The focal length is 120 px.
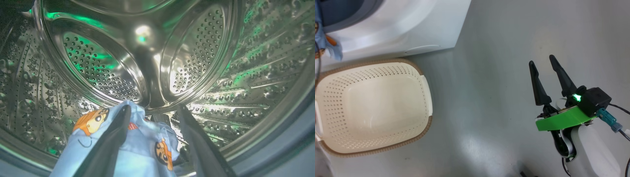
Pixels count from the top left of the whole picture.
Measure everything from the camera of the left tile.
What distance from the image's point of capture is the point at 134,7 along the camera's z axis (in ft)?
0.925

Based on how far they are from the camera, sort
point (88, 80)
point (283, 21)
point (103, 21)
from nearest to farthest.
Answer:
point (283, 21)
point (103, 21)
point (88, 80)

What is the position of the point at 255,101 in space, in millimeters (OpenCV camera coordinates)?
(213, 15, 255)

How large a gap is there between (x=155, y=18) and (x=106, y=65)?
194 millimetres

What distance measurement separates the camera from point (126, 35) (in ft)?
1.024

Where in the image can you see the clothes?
(137, 147)

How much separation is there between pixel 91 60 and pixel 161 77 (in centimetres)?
21.6

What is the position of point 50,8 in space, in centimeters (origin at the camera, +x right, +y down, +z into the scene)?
(-24.7, -20.0, 26.3)

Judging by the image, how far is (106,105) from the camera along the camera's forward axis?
1.281 feet

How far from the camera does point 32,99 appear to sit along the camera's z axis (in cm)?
23.8

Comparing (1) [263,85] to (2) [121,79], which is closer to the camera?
(1) [263,85]

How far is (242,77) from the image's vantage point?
0.303 m

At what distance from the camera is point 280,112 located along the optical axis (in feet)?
0.423

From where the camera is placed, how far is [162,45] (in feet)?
1.099

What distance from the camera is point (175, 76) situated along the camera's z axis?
40.6 centimetres

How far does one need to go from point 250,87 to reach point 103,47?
1.273 feet

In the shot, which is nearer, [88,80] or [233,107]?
[233,107]

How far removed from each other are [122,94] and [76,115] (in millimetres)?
152
